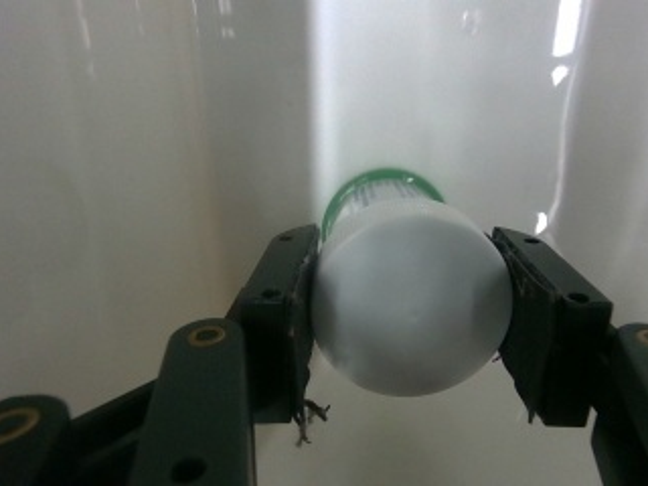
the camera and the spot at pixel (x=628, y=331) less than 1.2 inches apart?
No
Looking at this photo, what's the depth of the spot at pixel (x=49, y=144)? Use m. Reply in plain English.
The camera sees the spot at pixel (x=49, y=144) at a depth of 0.141 meters.
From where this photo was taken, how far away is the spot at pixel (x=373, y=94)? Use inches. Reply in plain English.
Relative to the camera, the spot at pixel (x=373, y=94) sits at a depth of 5.0 inches.
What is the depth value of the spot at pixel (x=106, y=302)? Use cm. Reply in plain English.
The distance between the lens and the spot at pixel (x=106, y=302) is 16.2 centimeters.
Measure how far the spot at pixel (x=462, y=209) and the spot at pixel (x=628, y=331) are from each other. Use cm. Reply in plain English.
Measured in 3D, the distance from the spot at pixel (x=462, y=209) to the spot at pixel (x=628, y=331) is 7.5 centimeters.
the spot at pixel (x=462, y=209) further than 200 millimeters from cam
No
